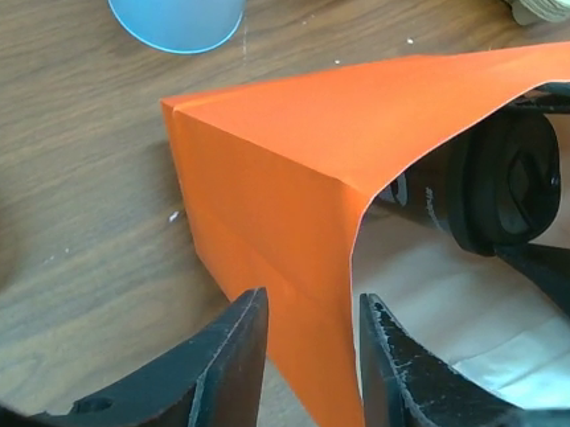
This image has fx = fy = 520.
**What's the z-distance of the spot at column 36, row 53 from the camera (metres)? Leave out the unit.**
0.391

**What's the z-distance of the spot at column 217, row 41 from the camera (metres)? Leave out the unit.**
0.422

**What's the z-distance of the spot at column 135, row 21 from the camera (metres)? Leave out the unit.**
0.397

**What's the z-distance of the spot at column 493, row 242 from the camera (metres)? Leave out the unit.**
0.260

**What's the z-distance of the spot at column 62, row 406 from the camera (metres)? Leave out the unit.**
0.343

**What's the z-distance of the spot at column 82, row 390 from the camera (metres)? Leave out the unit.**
0.348

